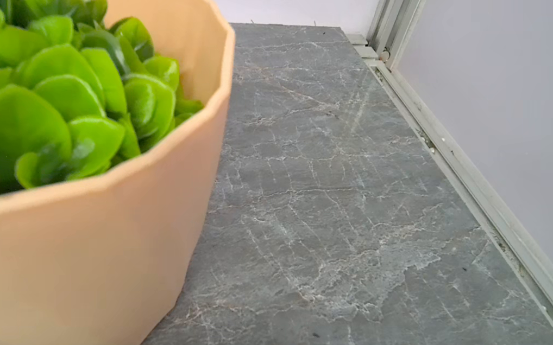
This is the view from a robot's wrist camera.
The distance between the lens and the spot at (540,82) is thirty-three centimetres.
The camera is separated from the spot at (127,298) by eleven centimetres.
In camera coordinates, the spot at (299,172) has a depth of twenty-six centimetres.
From where the picture was taken, the spot at (125,92) is about ten centimetres away.
In this image, the depth of the spot at (418,23) is roughly forty-five centimetres.
The spot at (25,47) lies at a distance from the spot at (418,23) of about forty-three centimetres.
Measured from the camera, the spot at (25,47) is ten centimetres away.
